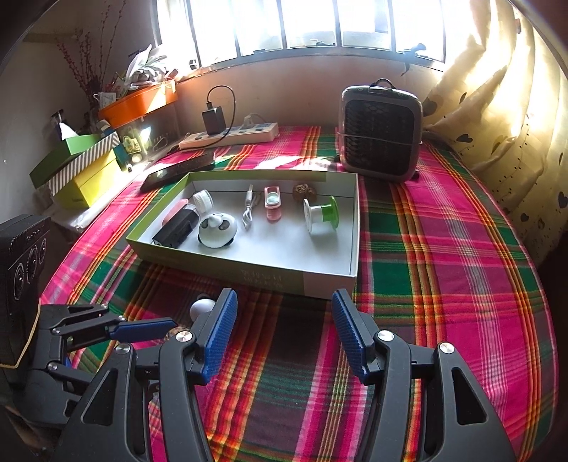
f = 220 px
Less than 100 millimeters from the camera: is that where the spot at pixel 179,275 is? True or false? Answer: False.
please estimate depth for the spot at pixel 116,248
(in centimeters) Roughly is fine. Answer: 25 centimeters.
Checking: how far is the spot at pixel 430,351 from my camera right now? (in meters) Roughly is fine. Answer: 0.06 meters.
